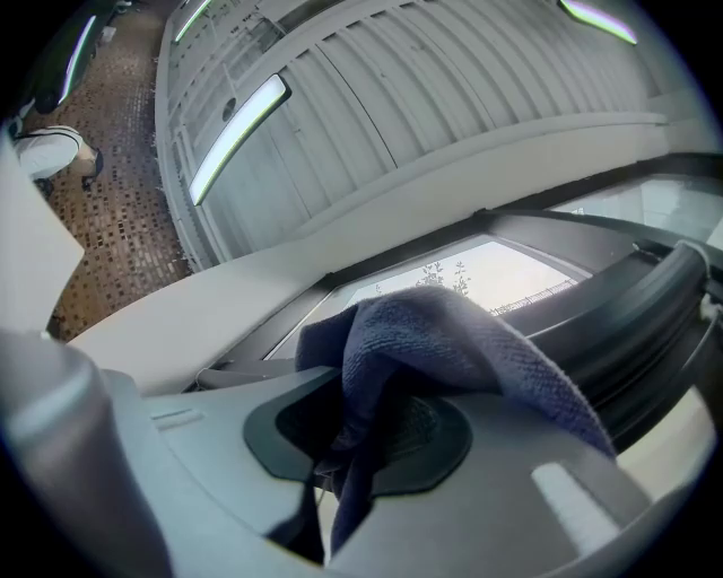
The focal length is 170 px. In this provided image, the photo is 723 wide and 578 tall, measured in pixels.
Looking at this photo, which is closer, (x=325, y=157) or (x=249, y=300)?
(x=249, y=300)

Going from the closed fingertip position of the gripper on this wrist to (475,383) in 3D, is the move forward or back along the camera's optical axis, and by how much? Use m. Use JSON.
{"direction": "back", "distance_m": 0.041}

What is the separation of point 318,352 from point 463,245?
2.894 feet

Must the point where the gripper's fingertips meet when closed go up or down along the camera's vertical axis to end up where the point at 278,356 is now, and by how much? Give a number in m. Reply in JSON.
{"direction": "down", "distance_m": 0.210}

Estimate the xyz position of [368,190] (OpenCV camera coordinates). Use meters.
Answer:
(0.044, -0.573, 0.955)

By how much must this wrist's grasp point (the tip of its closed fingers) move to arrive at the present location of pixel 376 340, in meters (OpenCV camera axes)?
(0.014, -0.026, -0.026)

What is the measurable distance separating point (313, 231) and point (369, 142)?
0.723m

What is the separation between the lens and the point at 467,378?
6.7 centimetres

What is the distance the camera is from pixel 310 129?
3.229 ft

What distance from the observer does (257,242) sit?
150.7cm

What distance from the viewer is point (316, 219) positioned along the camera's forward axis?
1.095 metres

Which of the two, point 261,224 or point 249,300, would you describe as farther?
point 261,224

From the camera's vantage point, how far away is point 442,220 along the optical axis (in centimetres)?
81.5

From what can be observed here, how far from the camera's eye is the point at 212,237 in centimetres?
129.1

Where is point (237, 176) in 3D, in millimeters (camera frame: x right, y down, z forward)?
(-1201, -1053, 1279)

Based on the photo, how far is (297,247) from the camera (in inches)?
37.21

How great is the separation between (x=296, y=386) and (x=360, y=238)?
961 millimetres

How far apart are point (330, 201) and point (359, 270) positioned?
1.946 ft

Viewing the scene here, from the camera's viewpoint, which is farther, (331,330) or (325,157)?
(325,157)

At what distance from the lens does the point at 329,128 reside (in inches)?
37.66

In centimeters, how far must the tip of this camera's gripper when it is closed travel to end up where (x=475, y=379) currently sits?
7.3

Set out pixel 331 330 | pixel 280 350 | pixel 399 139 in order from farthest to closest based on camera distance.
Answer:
pixel 399 139
pixel 280 350
pixel 331 330

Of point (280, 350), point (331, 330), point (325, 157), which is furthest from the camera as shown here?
point (325, 157)

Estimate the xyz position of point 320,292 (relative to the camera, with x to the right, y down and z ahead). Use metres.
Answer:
(-0.232, 0.045, 0.942)

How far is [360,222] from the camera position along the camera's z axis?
94.0 centimetres

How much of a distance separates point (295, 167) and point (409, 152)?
0.853m

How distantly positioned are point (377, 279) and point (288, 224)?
933mm
